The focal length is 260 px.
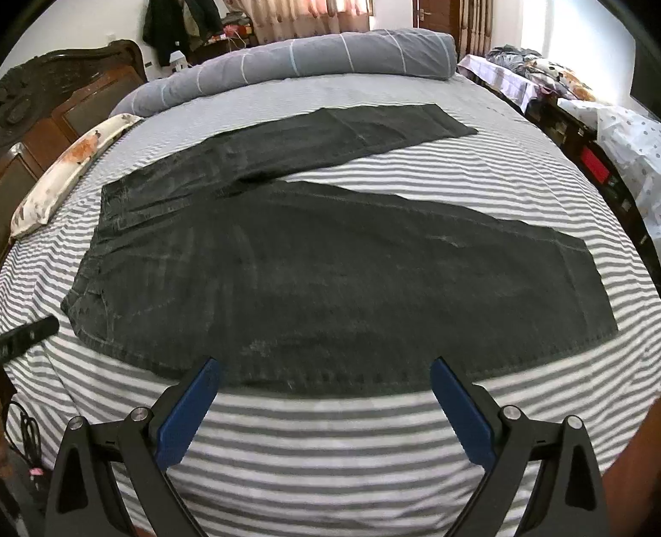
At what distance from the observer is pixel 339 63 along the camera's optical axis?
0.74 metres

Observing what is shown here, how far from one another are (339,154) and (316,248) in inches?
7.49

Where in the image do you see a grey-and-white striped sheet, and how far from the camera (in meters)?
[327, 440], 0.173 meters

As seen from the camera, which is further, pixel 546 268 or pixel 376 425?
pixel 546 268

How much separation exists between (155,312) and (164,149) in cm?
47.8

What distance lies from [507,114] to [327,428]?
36.74 inches

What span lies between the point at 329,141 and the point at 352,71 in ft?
2.12

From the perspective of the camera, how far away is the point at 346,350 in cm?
20.6

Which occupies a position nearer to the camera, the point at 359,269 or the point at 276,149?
the point at 359,269

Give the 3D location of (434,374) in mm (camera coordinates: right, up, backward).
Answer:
(47, -47, -104)

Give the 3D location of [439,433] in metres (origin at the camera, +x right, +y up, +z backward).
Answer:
(0.089, -0.131, -0.166)

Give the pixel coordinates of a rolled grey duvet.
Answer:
[293,63]

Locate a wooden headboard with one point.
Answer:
(51,105)

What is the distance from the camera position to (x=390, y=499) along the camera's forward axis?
141 millimetres

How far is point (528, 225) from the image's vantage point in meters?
0.28

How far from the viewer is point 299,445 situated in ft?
0.56

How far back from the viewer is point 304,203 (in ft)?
0.99

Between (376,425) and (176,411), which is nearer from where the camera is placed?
(176,411)

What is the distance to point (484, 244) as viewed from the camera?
260mm

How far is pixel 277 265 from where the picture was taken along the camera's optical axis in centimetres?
25.9
